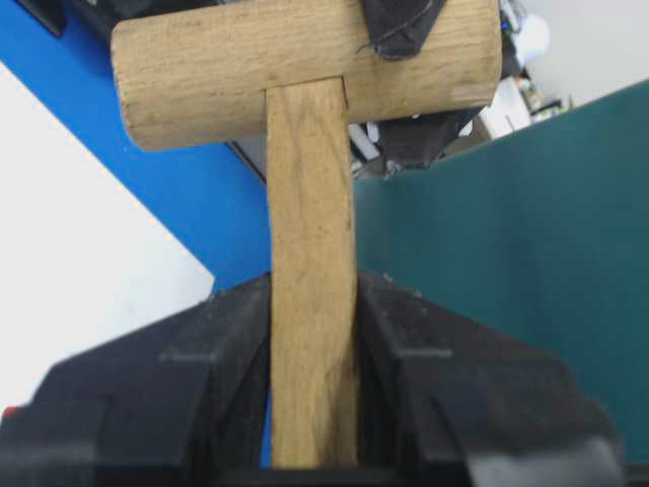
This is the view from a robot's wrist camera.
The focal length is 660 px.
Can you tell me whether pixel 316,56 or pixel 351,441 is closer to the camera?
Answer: Pixel 351,441.
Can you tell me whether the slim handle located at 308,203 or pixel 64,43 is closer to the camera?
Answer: The slim handle located at 308,203.
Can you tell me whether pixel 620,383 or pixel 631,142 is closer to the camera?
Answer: Pixel 620,383.
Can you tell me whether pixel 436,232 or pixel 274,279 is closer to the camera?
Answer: Pixel 274,279.
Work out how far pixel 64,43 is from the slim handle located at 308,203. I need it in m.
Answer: About 0.402 m.
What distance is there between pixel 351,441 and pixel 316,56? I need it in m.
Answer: About 0.082 m.
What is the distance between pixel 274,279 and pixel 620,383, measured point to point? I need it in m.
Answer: About 0.308 m.
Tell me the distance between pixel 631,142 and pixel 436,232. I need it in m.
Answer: About 0.175 m.
